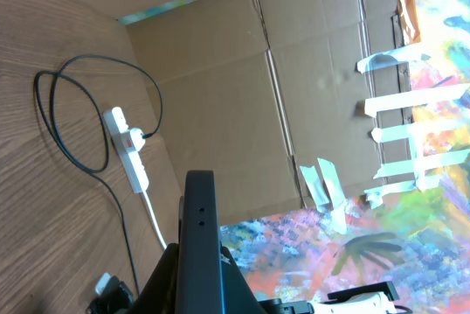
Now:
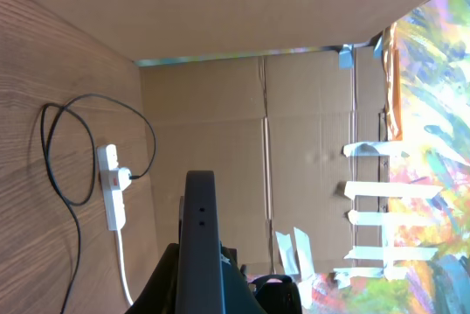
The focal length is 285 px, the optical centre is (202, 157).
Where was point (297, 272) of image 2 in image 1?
[328, 201]
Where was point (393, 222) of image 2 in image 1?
[420, 132]
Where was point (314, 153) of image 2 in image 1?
[326, 77]
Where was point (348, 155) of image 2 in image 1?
[362, 71]
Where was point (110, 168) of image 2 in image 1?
[121, 131]
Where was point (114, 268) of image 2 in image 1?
[149, 228]
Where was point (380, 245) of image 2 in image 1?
[409, 158]
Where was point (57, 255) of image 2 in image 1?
[90, 222]
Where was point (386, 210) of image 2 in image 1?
[411, 120]
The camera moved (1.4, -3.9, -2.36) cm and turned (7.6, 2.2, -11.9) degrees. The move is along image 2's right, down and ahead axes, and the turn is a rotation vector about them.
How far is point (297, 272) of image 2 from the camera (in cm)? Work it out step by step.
Match in image 1: (328, 201)
Lens distortion: small
With the camera's turn undone = (328, 201) rotated by (-7.6, -2.2, 11.9) degrees = (304, 264)
Parallax in y = 264 − 272 = -8 px, too small to triangulate
Depth ≈ 106.4 cm
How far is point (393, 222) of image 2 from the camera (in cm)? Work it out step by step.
Match in image 1: (420, 132)
Lens distortion: small
With the camera's turn undone = (420, 132) rotated by (-7.6, -2.2, 11.9) degrees = (401, 213)
Parallax in y = 213 − 222 = -9 px, too small to triangulate
Depth ≈ 101.6 cm
